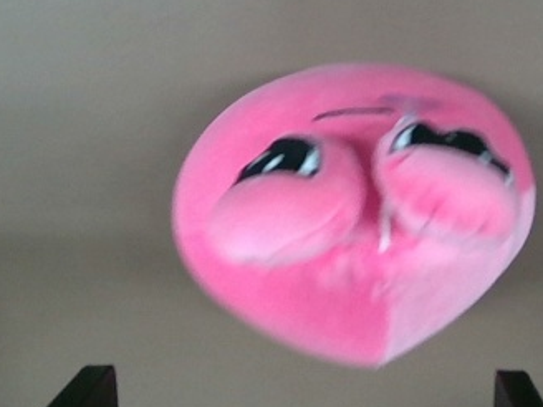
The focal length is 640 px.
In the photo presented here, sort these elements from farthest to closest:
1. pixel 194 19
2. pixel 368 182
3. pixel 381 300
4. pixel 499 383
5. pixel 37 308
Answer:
1. pixel 37 308
2. pixel 194 19
3. pixel 381 300
4. pixel 368 182
5. pixel 499 383

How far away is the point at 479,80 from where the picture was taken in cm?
37.2

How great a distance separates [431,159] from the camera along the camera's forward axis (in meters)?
0.222

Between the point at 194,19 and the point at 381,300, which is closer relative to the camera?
the point at 381,300

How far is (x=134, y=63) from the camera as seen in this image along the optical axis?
0.400 meters

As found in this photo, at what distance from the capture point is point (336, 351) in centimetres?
31.0

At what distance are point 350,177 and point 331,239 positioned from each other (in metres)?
0.023

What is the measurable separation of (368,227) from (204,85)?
0.179 meters

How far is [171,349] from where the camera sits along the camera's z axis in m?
0.452

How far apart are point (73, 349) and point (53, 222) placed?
91 mm

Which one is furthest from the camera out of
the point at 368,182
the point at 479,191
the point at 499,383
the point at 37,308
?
the point at 37,308

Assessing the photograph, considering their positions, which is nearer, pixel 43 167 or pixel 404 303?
pixel 404 303

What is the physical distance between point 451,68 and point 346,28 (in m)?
0.067

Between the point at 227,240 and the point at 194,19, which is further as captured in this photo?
the point at 194,19

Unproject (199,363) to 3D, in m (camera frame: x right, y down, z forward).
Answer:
(-0.047, 0.107, 0.452)

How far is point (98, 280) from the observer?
44.5 centimetres

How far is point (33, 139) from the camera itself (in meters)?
0.423

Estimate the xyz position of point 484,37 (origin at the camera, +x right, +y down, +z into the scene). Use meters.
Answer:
(0.127, -0.099, 0.364)

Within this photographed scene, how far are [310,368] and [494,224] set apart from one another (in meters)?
0.249

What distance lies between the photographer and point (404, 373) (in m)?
0.433

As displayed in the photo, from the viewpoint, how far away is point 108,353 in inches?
18.08

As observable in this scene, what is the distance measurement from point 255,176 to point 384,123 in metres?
0.066

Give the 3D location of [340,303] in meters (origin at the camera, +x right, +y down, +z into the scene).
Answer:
(0.031, 0.044, 0.284)
